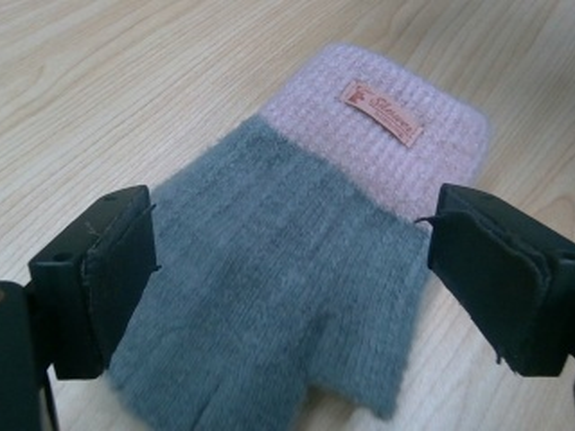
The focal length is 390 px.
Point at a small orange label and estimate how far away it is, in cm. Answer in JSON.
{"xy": [367, 99], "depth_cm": 14.4}
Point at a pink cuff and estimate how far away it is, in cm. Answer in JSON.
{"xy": [399, 173], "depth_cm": 14.5}
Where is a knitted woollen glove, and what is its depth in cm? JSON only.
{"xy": [275, 313], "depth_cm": 13.7}
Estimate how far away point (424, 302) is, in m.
0.152
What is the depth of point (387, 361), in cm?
13.2
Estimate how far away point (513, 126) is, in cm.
19.8
